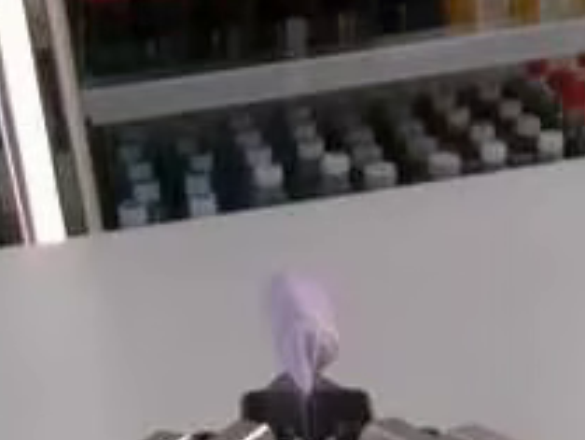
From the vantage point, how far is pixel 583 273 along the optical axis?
1.440 feet

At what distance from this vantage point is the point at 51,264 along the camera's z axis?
0.487 metres

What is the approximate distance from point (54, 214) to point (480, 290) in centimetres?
60.9

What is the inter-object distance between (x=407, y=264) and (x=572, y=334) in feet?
0.311

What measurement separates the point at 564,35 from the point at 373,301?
744 millimetres

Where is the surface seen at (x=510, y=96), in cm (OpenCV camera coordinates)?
(31.2, -17.7, 131.2)

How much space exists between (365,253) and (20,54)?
527 millimetres

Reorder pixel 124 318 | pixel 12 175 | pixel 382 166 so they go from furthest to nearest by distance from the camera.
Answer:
pixel 382 166 > pixel 12 175 > pixel 124 318

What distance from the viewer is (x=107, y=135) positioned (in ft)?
4.268

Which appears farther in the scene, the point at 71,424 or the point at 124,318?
the point at 124,318

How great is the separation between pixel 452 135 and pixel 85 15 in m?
0.509

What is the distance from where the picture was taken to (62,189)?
39.46 inches

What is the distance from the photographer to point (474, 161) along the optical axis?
1156 millimetres

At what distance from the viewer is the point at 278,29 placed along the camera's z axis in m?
1.050

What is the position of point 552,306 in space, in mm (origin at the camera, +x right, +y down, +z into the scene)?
(117, 39, 415)

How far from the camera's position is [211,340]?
0.411m

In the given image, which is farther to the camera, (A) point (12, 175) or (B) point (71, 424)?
(A) point (12, 175)

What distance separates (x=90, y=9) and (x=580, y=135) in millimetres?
613

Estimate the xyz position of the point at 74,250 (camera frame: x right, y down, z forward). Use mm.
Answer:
(-119, 16, 499)

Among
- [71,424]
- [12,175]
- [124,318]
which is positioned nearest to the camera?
[71,424]

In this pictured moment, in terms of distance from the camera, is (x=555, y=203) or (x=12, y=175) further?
(x=12, y=175)

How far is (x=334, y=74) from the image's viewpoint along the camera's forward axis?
104.1 cm

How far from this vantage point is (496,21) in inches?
42.69
